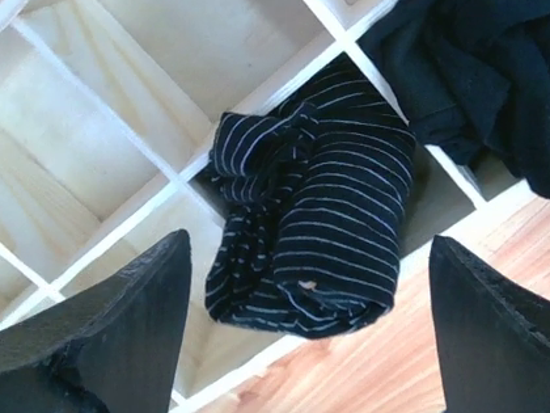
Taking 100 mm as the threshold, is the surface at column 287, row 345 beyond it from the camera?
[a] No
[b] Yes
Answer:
b
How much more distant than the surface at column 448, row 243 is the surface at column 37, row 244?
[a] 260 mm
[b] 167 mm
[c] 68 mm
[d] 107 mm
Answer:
d
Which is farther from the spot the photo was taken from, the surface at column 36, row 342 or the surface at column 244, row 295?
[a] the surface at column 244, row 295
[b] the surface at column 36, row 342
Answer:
a
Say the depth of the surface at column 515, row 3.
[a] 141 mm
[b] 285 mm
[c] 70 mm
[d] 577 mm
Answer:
a
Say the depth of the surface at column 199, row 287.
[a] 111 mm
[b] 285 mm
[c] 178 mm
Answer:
b
